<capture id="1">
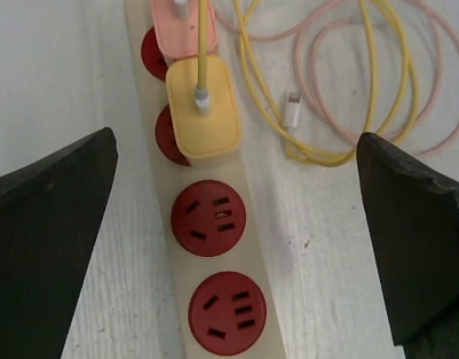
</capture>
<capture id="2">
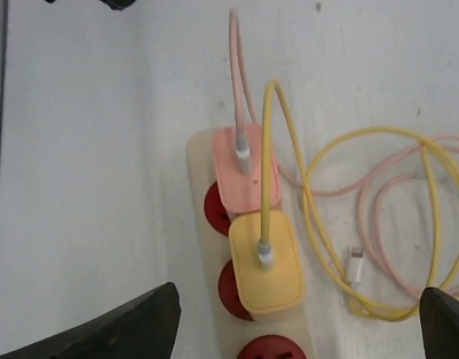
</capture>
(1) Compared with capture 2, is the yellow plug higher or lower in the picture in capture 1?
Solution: higher
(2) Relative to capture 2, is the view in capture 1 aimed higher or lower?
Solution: lower
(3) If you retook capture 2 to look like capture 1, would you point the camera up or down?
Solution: down
